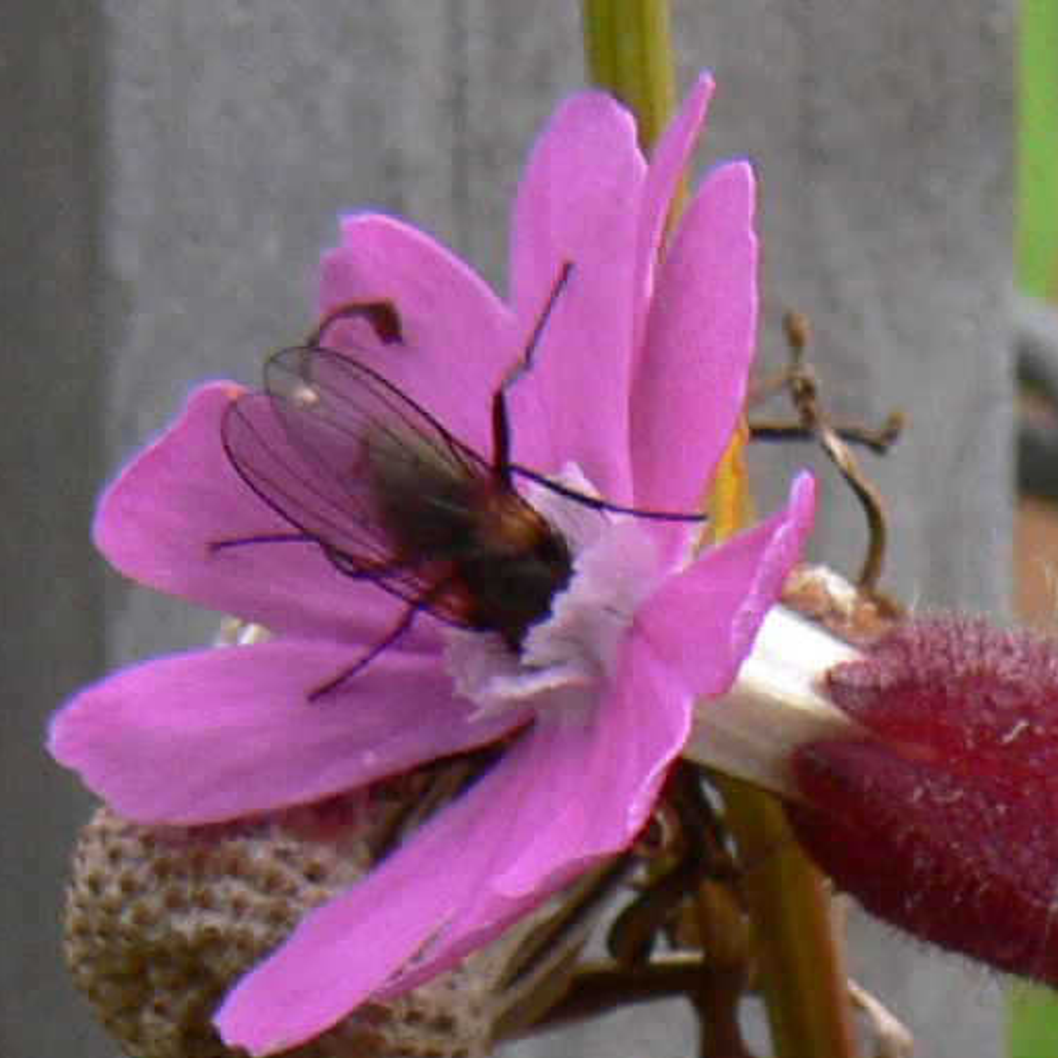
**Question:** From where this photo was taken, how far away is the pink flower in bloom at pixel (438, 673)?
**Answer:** ~8.0 cm

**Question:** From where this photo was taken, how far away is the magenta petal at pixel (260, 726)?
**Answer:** ~7.8 cm

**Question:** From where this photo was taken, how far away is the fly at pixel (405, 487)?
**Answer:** ~7.8 cm

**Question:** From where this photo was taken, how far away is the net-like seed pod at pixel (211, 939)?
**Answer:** ~7.6 cm

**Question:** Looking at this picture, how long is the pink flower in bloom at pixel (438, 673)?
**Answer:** ~2.0 cm

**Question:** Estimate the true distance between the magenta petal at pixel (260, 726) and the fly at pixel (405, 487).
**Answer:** ~0.6 cm

